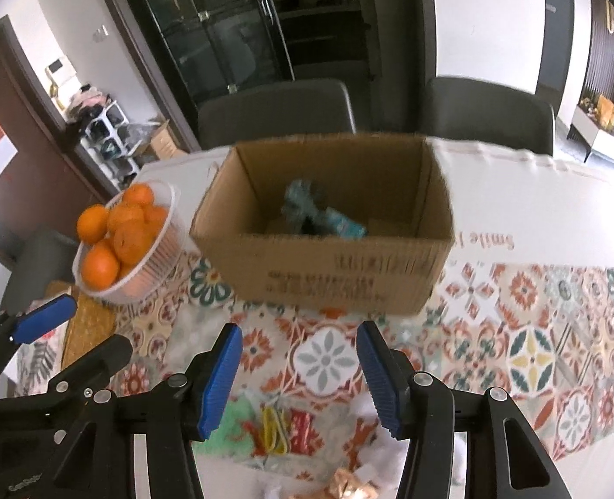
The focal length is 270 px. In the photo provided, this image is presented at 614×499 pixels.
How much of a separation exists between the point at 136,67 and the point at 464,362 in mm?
1864

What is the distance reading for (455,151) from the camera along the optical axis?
0.451 meters

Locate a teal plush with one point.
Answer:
(299, 199)

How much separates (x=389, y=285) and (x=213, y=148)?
1.824 feet

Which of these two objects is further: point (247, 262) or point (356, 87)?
point (356, 87)

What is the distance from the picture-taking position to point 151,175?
2.024ft

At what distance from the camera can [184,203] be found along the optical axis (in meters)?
0.507

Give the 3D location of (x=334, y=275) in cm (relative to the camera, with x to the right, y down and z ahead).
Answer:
(2.5, 2.3, 24.1)

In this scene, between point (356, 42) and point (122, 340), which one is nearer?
point (122, 340)

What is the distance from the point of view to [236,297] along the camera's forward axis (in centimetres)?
36.2

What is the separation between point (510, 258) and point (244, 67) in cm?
148.9

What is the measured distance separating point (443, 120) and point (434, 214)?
0.384m

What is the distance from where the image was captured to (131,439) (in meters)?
0.057

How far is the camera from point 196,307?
36.5cm

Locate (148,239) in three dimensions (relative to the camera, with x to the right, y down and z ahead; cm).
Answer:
(-23.1, -1.6, 34.3)

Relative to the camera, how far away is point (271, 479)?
0.219 metres

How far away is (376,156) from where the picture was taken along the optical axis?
28.9cm

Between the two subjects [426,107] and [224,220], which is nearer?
[224,220]
